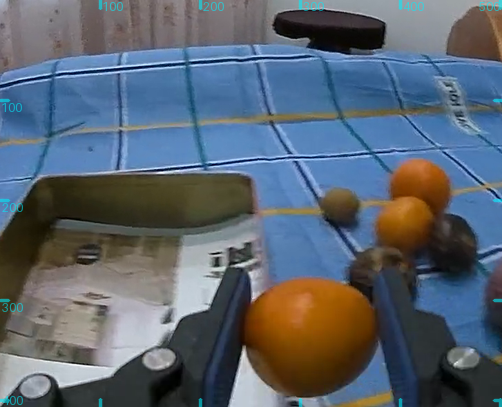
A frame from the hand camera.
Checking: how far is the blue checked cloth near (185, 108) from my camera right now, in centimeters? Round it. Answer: 43
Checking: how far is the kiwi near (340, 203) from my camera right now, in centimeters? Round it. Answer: 29
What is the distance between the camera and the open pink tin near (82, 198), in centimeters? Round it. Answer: 27
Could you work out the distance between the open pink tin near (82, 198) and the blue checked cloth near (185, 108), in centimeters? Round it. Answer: 19
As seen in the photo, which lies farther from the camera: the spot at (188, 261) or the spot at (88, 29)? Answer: spot at (88, 29)
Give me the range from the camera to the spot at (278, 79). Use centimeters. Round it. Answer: 45
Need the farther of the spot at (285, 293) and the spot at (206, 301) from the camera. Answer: spot at (206, 301)
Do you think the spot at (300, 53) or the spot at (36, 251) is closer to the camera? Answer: spot at (36, 251)
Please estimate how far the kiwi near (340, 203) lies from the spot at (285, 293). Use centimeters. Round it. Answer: 19
